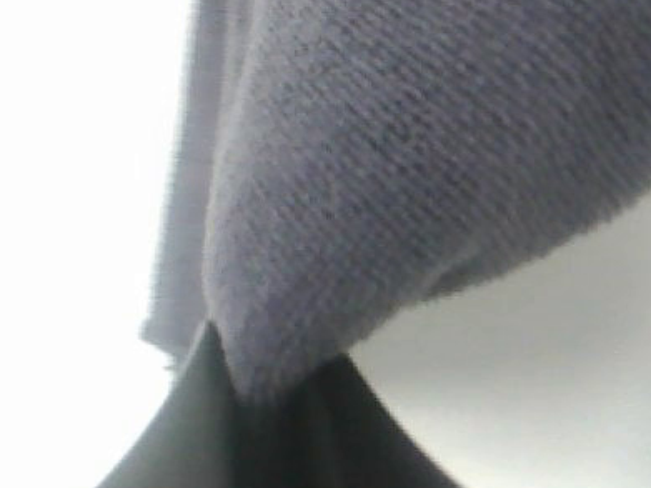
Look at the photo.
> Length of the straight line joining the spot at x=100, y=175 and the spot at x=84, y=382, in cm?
Close to 7.2 cm.
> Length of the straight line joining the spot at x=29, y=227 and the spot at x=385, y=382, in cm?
Close to 13.3 cm.
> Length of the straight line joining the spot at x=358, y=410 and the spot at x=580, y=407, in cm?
Close to 13.0 cm.
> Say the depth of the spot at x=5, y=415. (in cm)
30.1 cm.
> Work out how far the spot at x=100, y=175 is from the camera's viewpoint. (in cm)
I'd say 26.0 cm.
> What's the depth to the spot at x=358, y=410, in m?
0.093 m from the camera.
